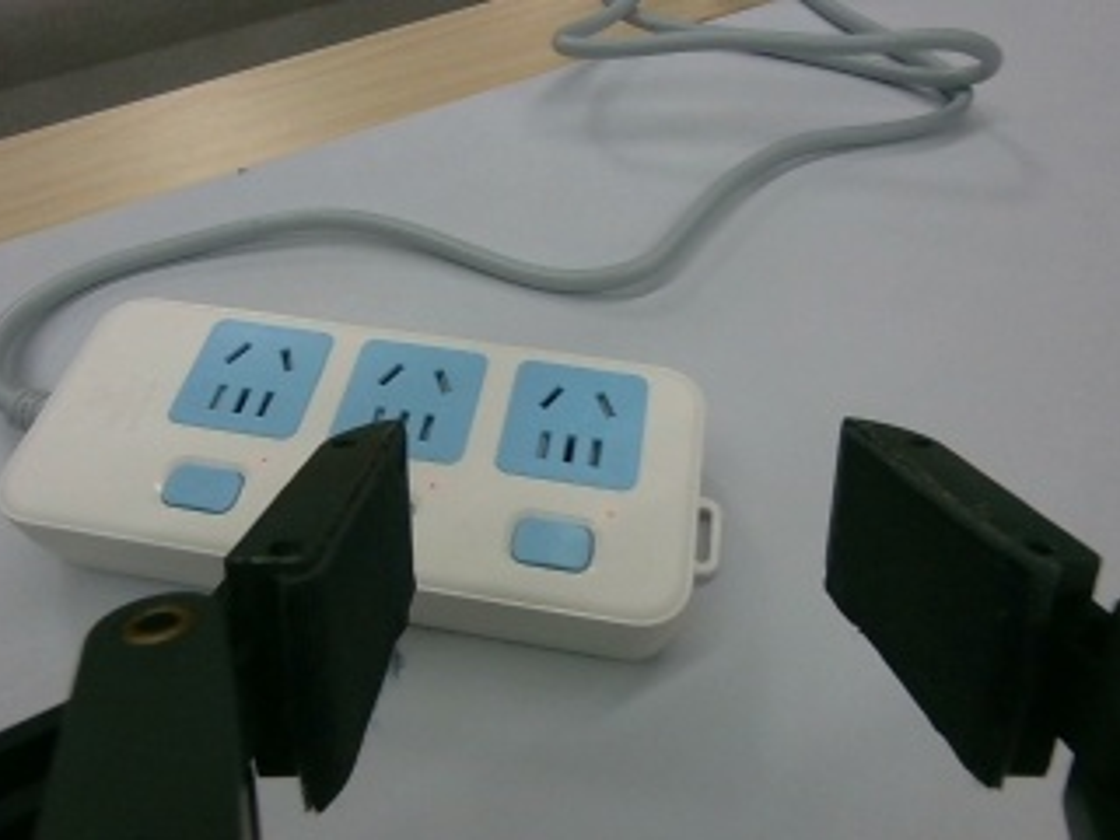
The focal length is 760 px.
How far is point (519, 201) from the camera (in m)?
0.28
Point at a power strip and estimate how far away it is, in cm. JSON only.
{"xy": [568, 523], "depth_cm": 17.4}
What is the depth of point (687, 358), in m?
0.24
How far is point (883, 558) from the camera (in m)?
0.09
